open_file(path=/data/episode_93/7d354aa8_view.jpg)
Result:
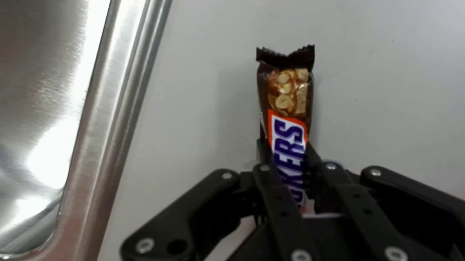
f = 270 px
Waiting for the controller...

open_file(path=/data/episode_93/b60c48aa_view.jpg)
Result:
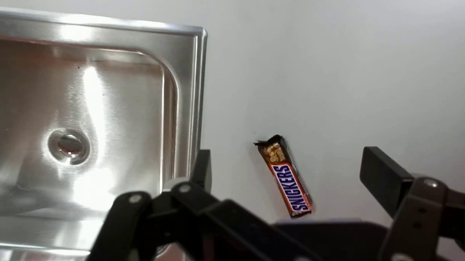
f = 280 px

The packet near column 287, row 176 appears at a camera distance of 0.347 m.
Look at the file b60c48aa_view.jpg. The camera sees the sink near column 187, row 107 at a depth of 0.344 m.
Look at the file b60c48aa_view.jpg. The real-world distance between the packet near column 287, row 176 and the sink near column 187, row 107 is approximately 0.149 m.
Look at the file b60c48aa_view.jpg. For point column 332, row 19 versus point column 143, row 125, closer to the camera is point column 332, row 19.
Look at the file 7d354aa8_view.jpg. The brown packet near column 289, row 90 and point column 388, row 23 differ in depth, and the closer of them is the brown packet near column 289, row 90.
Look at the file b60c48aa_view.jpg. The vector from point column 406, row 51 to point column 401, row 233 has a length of 0.308 m.
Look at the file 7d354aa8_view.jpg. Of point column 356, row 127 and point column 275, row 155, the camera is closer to point column 275, row 155.
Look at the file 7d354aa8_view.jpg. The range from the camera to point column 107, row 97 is 0.170 m.
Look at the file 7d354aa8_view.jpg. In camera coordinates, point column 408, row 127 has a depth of 0.178 m.
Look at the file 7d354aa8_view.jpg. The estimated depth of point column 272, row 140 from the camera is 0.147 m.
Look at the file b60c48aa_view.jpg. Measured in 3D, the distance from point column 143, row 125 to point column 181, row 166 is 0.094 m.
